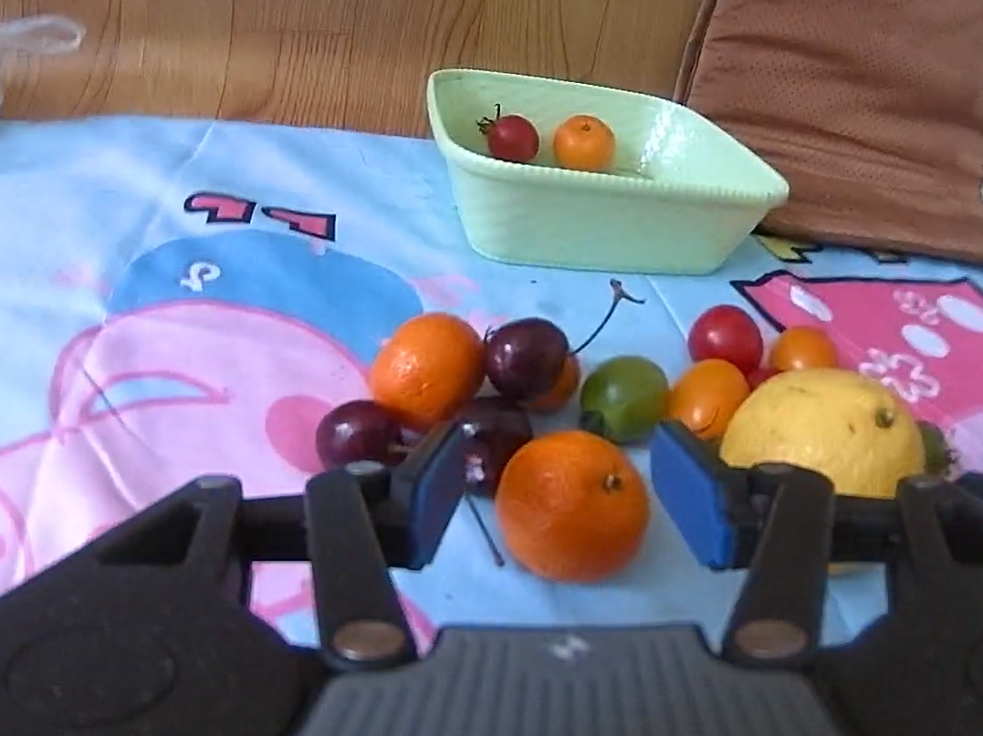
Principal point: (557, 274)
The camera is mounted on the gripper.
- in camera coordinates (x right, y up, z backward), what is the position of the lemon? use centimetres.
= [7.5, -4.0, -17.8]
